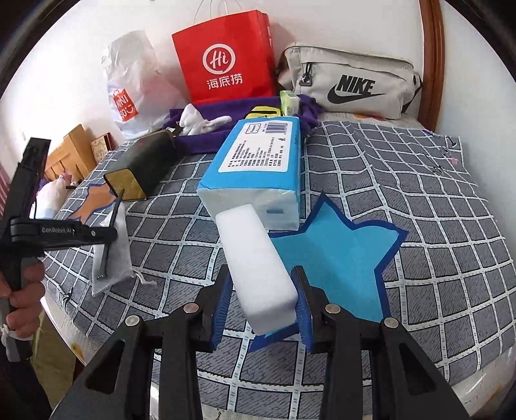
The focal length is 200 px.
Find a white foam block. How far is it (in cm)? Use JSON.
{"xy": [254, 258], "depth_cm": 11.0}
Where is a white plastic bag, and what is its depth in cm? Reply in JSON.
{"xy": [132, 80], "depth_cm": 32.9}
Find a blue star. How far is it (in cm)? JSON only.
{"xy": [339, 258], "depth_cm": 16.0}
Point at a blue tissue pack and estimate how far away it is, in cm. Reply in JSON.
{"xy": [254, 168], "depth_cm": 17.2}
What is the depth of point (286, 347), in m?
0.119
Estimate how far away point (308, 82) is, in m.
0.368
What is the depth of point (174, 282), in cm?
16.9
